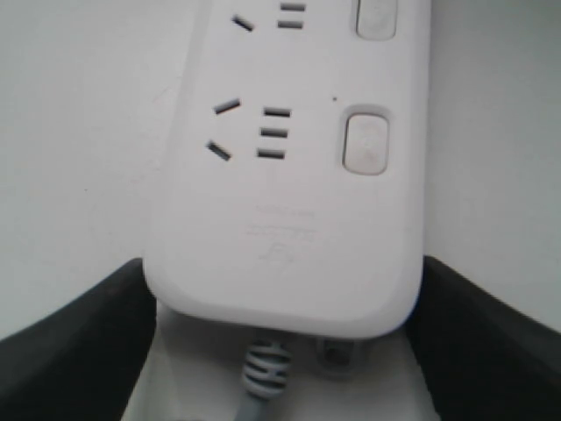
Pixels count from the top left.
### If someone looks at a mirrored copy of this photo, which side, left or right, should they search for the switch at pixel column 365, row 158?
1) left
2) right
1

### If the switch had to be moved to sit on the centre marker, should it go right or left?
1) right
2) left
2

